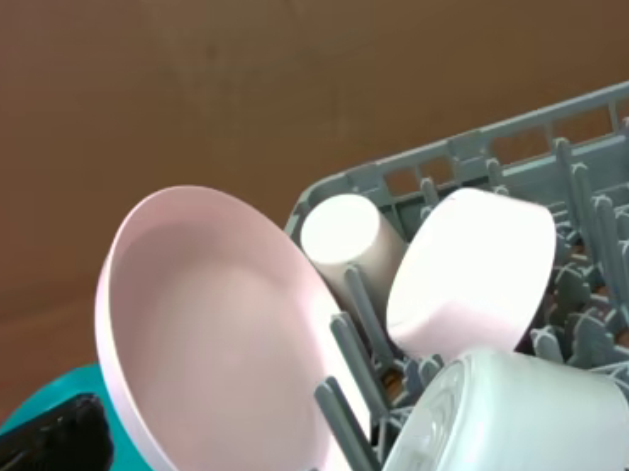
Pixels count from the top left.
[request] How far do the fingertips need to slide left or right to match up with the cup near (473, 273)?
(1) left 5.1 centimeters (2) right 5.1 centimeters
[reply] 2
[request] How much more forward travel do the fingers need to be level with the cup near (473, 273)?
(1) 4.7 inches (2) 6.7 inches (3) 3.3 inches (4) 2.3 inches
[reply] 2
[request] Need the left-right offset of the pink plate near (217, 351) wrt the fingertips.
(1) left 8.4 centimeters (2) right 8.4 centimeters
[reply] 1
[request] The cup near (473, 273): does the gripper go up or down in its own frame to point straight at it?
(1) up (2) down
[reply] 2
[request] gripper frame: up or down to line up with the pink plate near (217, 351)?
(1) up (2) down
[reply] 2
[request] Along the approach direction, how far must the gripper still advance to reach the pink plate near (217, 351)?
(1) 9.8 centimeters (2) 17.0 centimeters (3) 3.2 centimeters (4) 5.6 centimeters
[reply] 2
